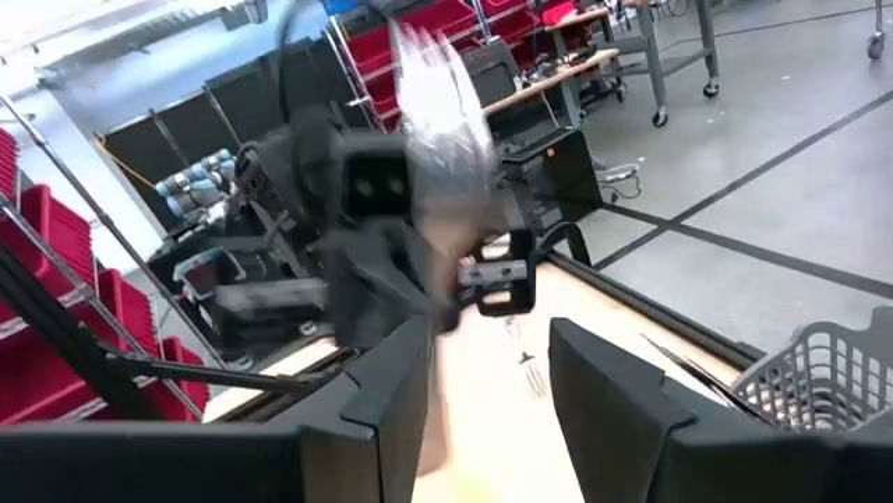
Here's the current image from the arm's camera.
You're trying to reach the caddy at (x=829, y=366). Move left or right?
right

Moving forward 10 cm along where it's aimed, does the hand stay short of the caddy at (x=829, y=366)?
yes

